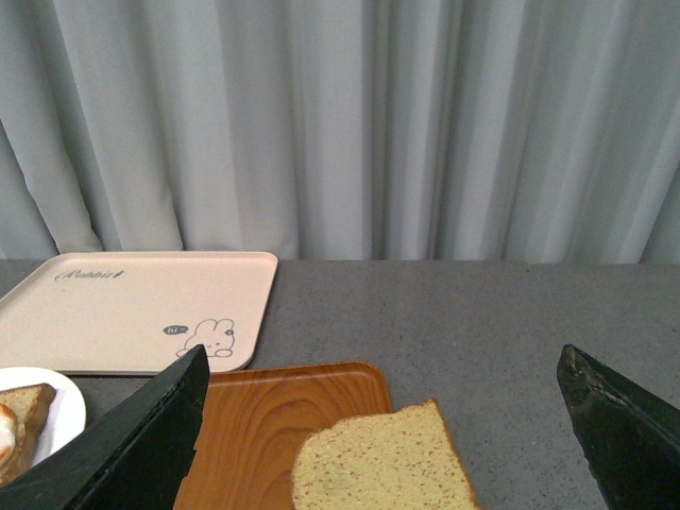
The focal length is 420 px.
- Left or right: which way must the jaws travel to line up with the orange tray near (260, 413)?
- Left
- How far is the orange tray near (260, 413) from the tool's pointing line, up or down, in the wrist camera image?
- 11 in down
- After a 18 in push forward along its pointing axis, is the end effector still shy of the plate near (65, 424)? Answer yes or no.
- No
- I'm the arm. In my wrist camera, how far is the egg near (7, 419) above or below where I'm pointing?
- 9 in down
- Give the along-axis distance from the fingertip plane to the orange tray near (260, 413).
- 9 in
- on the wrist cam picture how far up or down is the plate near (65, 424) from where the fingers aim
- 10 in down
